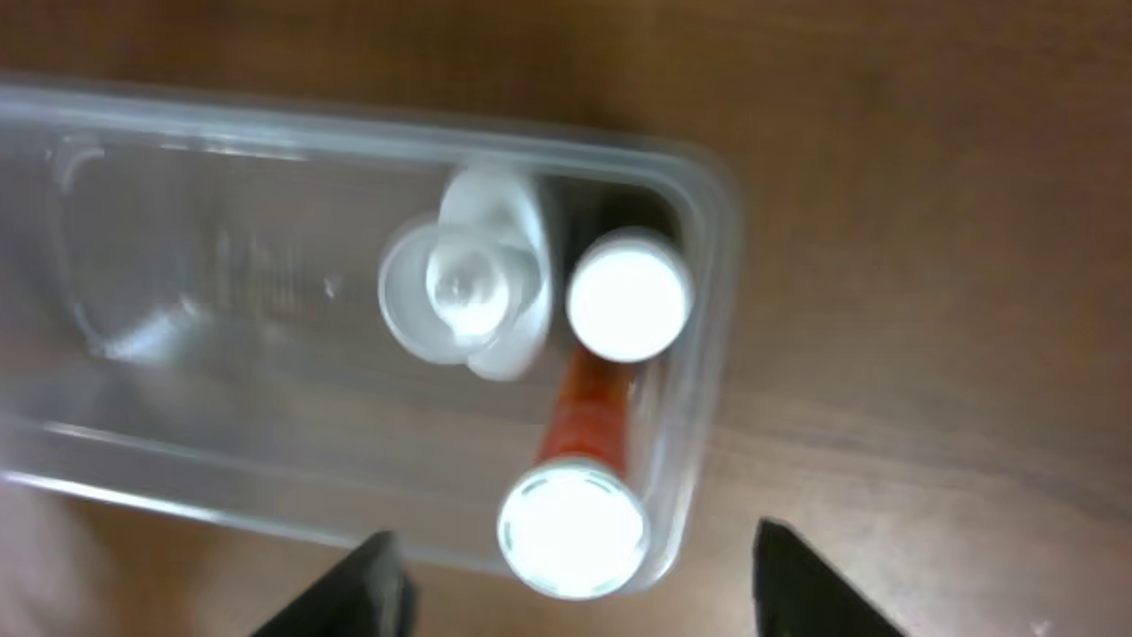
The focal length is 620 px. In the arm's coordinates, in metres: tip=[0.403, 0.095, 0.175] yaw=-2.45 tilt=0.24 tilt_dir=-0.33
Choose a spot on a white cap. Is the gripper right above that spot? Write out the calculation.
White cap: at (632, 287)
Going straight down, the gripper lands at: (610, 326)
Offset right in the image ≈ 0.010 m
Offset up in the image ≈ 0.033 m
Image right, in the arm's axes = (cos(yaw), sin(yaw)) = (cos(-2.45), sin(-2.45)) = (-0.770, -0.638)
Image up, in the arm's axes = (-sin(yaw), cos(yaw)) = (0.638, -0.770)
Move = offset right · image right + offset up · image up = 0.010 · (-0.770, -0.638) + 0.033 · (0.638, -0.770) = (0.013, -0.032) m
Target = tip + move = (0.403, 0.095) + (0.013, -0.032) = (0.416, 0.063) m
Distance to move = √(0.013² + (-0.032)²) = 0.035 m
Lined up (within 0.02 m)? 0.035 ≥ 0.02, so no
